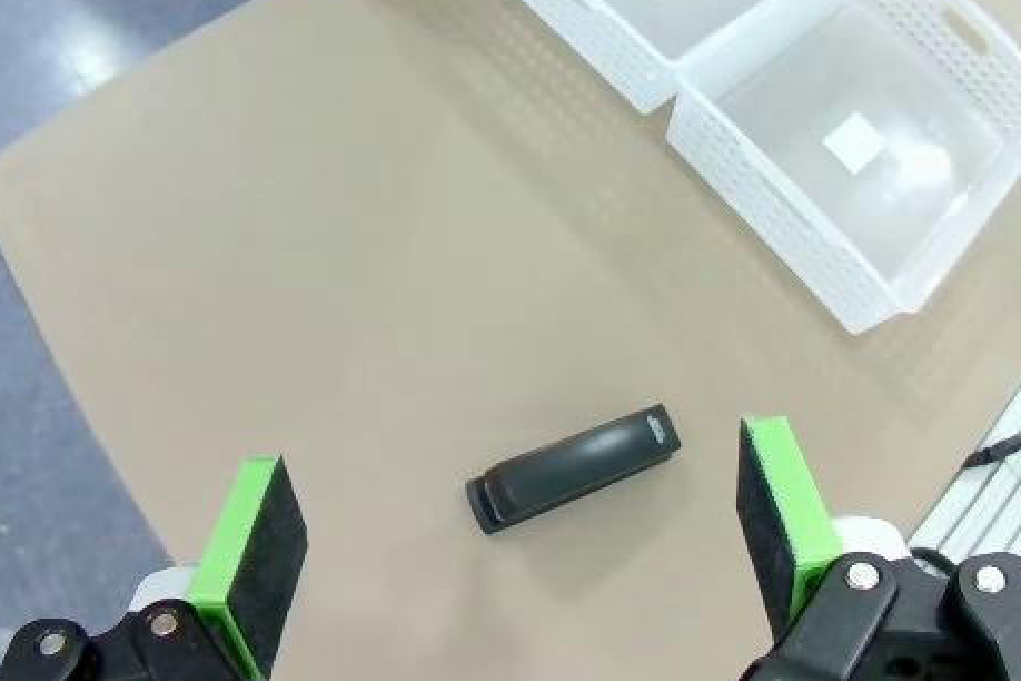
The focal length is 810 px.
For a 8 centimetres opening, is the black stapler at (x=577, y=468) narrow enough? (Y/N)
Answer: Y
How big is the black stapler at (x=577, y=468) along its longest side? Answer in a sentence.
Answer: The longest side of the black stapler at (x=577, y=468) is approximately 12 centimetres.
